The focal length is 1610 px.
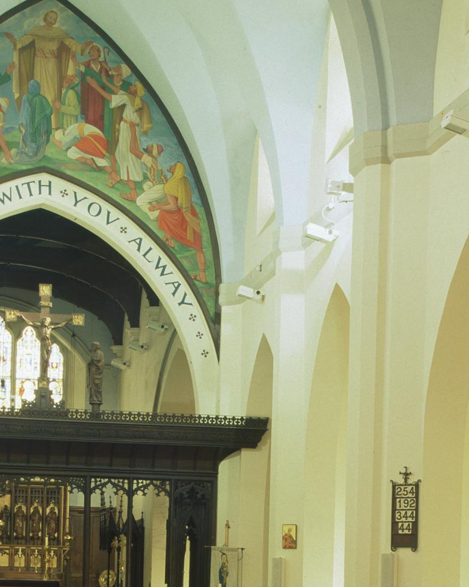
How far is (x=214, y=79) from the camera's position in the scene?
69.0 ft

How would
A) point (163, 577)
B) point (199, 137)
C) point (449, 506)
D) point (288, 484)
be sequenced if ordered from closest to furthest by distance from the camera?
point (449, 506)
point (288, 484)
point (199, 137)
point (163, 577)

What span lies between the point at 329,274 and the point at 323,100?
7.27ft

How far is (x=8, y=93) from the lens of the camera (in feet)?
73.8

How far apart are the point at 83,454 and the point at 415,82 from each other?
845 cm

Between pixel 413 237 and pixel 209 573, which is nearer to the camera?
pixel 413 237

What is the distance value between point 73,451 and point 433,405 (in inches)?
323

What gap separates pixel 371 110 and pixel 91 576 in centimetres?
1814

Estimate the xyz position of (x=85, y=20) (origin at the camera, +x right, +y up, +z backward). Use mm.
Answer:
(-2085, 3823, -22633)

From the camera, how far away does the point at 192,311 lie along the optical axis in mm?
23053

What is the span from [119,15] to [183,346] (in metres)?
5.22

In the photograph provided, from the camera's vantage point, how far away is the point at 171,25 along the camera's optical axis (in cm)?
2108

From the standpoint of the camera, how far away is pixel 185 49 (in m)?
21.3

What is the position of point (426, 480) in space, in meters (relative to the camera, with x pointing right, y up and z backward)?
(1.58, -1.54, -13.30)

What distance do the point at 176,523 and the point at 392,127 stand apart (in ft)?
29.0

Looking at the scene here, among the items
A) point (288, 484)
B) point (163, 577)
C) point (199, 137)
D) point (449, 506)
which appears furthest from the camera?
point (163, 577)

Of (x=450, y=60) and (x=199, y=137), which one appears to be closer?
(x=450, y=60)

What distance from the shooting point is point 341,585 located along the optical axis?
18485mm

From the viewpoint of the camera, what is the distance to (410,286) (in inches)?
546

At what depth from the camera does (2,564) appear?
2820cm

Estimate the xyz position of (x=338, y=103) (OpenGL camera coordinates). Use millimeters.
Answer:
(1170, 2147, -18162)

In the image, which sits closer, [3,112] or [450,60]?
[450,60]

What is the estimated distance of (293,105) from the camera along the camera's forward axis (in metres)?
18.8
